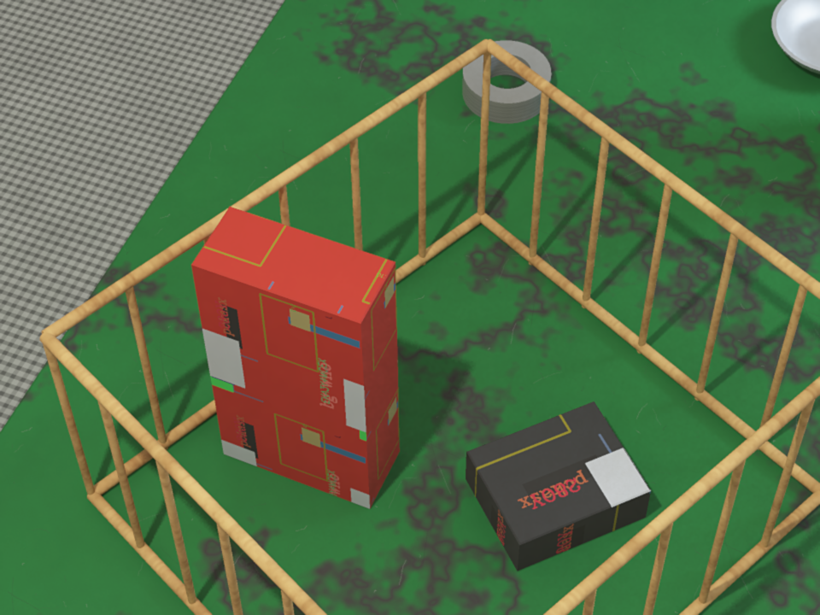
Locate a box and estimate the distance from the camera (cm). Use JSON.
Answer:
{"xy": [556, 485], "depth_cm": 92.4}

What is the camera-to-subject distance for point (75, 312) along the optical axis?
0.84 metres

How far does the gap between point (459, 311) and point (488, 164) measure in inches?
4.73

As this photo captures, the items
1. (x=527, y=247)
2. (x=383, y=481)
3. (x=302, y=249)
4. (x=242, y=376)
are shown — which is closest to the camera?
(x=302, y=249)

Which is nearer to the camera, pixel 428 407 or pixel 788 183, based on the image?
pixel 428 407

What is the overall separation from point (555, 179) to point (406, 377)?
0.591 feet

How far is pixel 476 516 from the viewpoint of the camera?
947 mm

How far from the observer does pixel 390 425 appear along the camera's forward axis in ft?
3.06

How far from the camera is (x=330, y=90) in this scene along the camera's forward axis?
114.6cm

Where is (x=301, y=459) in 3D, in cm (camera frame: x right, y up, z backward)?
(-5.9, -8.3, -93.8)

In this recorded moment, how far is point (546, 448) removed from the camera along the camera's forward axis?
938 mm

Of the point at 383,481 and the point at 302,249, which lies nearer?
the point at 302,249

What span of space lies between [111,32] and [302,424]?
49.05 inches

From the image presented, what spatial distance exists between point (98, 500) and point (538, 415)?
0.25 metres

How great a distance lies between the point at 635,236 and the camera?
42.04 inches

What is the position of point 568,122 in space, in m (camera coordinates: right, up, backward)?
(0.104, 0.121, -1.127)

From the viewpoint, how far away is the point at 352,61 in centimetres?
116.3

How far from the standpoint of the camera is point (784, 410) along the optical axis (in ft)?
2.63
